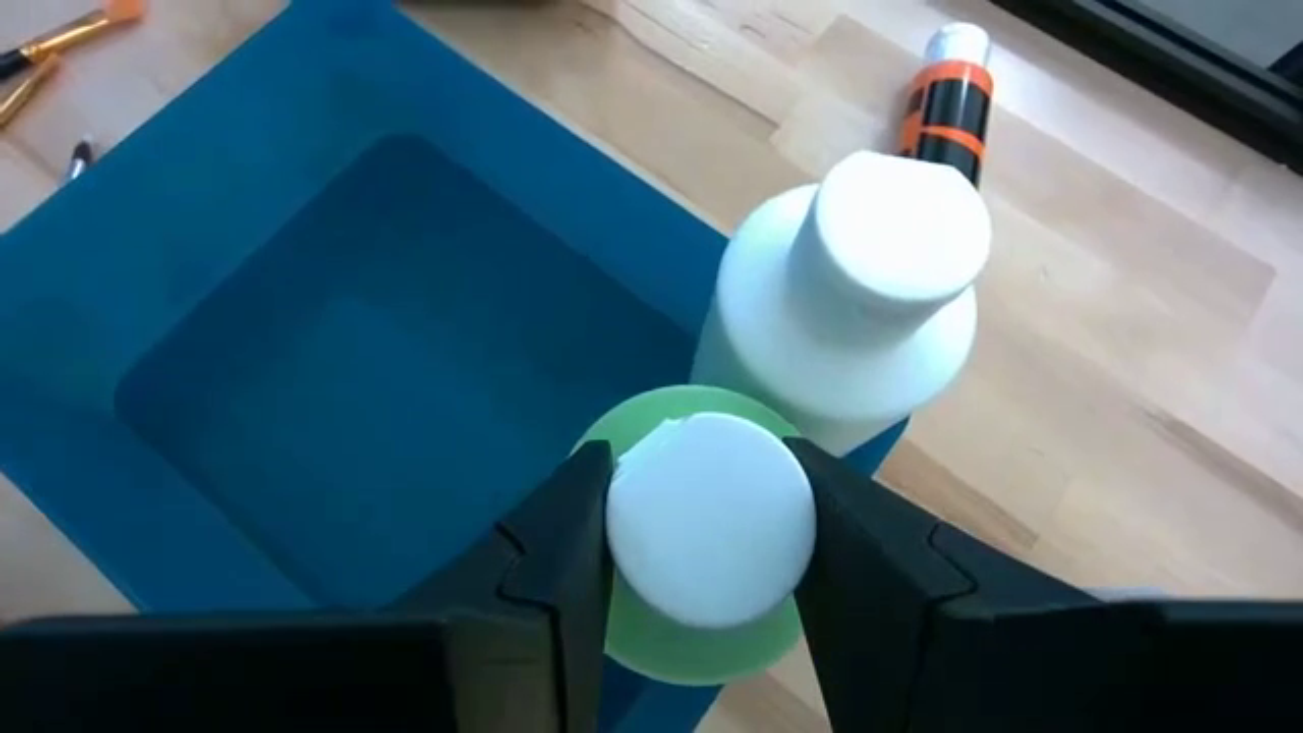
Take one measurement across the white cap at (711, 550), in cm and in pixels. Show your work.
Physical size ≈ 2.7 cm
Edges: (711, 414), (711, 628)
Size in pixels = 628 - 414 = 214 px
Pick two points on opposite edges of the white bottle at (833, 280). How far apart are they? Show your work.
Physical size ≈ 4.7 cm
Edges: (738, 230), (967, 350)
Size in pixels = √((967 - 738)² + (350 - 230)²) = 259 px
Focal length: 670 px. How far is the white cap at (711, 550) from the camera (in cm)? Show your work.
Depth = focal length · physical size / size in pixels = 670 · 2.7 / 214 = 8.5 cm
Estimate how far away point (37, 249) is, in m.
0.209
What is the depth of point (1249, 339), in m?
0.269
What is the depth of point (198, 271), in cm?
25.9
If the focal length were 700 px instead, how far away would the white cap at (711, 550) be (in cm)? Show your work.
Depth = focal length · physical size / size in pixels = 700 · 2.7 / 214 = 8.8 cm
